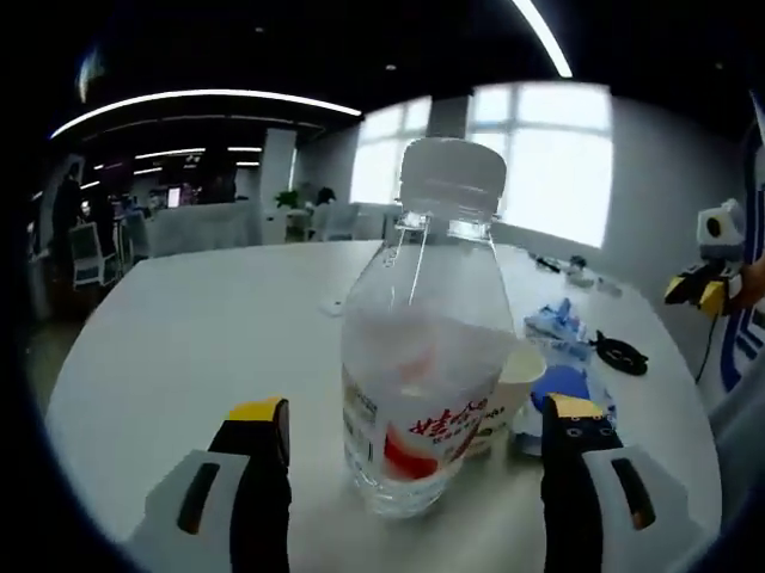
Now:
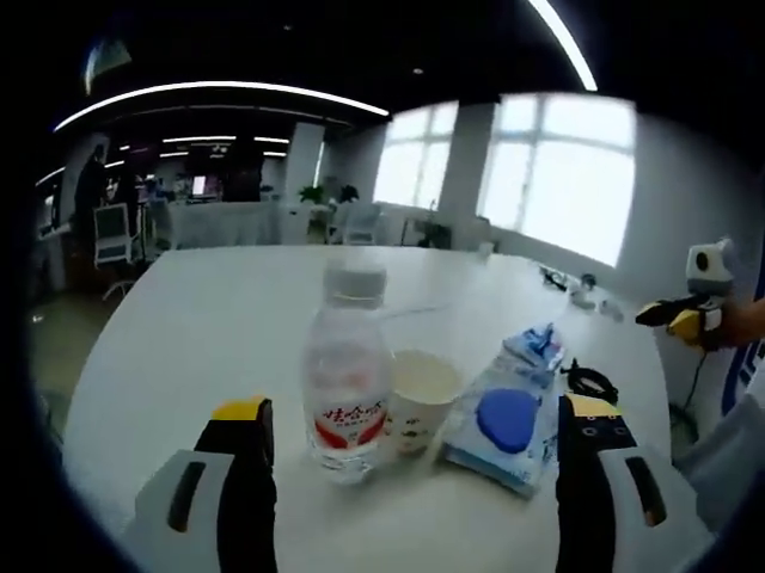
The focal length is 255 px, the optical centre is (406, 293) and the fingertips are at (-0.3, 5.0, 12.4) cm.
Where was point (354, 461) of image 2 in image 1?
[429, 488]
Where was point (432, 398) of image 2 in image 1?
[519, 376]
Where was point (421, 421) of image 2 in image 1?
[504, 412]
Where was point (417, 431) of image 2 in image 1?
[494, 426]
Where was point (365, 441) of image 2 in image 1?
[457, 456]
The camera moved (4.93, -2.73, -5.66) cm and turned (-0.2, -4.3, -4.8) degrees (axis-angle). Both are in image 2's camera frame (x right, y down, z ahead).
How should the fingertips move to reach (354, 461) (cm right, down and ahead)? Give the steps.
In image 1: (429, 488)
Lens distortion: too large to triangulate
Estimated depth ≈ 15.2 cm
Right of the camera ≈ -3.8 cm
Down from the camera ≈ 12.2 cm
From the fingertips = (right, down, depth) - fingertips = (-3.8, 12.2, 15.2) - (-0.3, 5.0, 12.4) = (-3.5, 7.2, 2.8) cm
Is that point where the fingertips would close? no
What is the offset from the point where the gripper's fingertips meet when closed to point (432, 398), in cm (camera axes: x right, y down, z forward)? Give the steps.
In image 1: (519, 376)
Lens distortion: noticeable, but triangulation still works here
Without the rotation = (519, 376) rotated by (0.2, 4.3, 4.8) degrees = (535, 388)
Shift in x = 535 - 432 = 103 px
Pixels from centre = 535 - 406 = 129 px
Depth = (focal length × move right - pixels from centre × move ahead) / shift = (255 × 4.93 - 129 × (-5.66)) / 103 = (1257.15 - (-730.14)) / 103 = 1987.29 / 103 = 19.3 cm
Right of the camera ≈ 2.0 cm
Down from the camera ≈ 8.5 cm
From the fingertips = (right, down, depth) - fingertips = (2.0, 8.5, 19.3) - (-0.3, 5.0, 12.4) = (2.3, 3.5, 6.9) cm
Is that point where the fingertips would close? no
